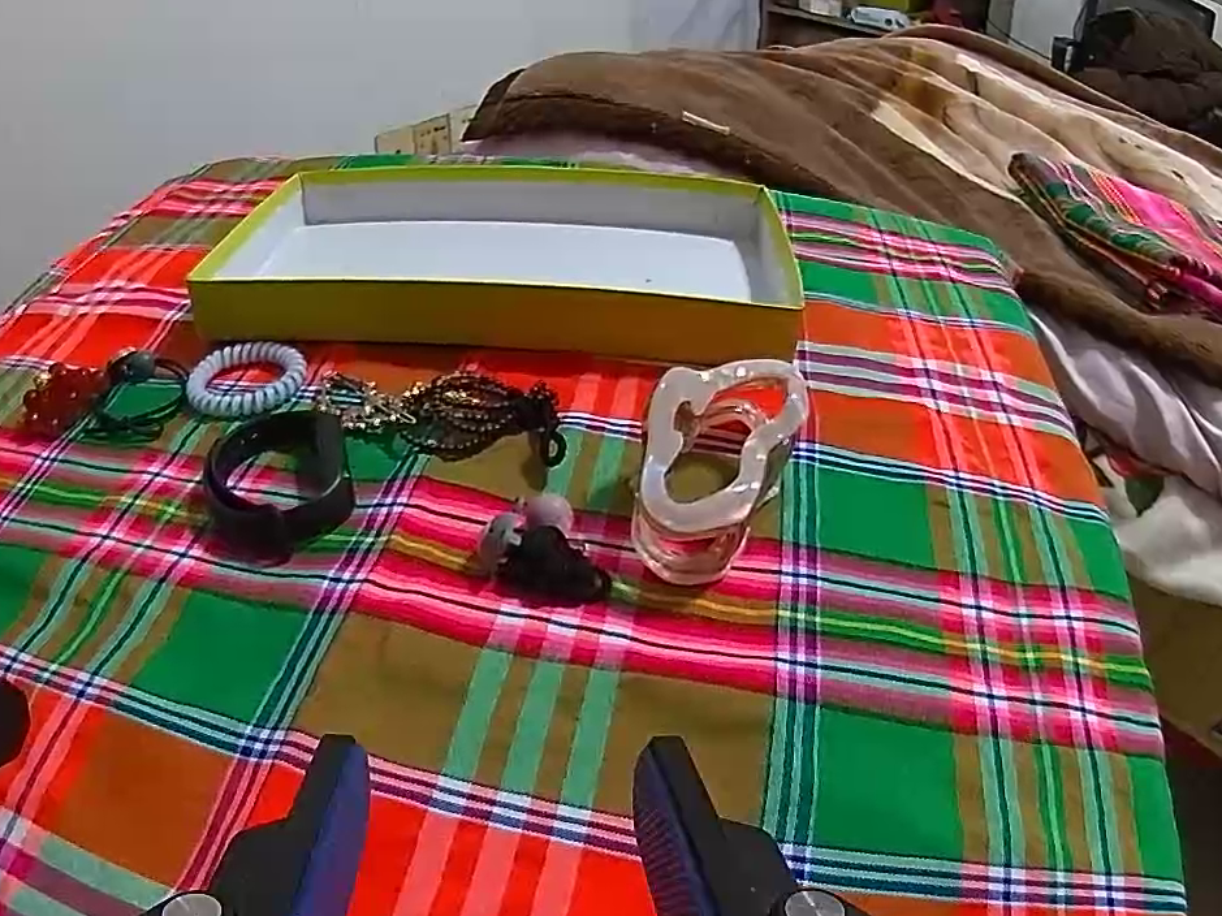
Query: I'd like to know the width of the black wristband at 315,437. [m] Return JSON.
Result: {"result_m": 0.050}
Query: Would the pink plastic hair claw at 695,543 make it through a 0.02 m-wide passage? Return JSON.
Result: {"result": false}
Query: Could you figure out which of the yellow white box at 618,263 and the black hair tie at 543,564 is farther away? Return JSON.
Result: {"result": "yellow white box"}
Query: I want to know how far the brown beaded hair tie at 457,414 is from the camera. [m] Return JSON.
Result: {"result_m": 0.300}
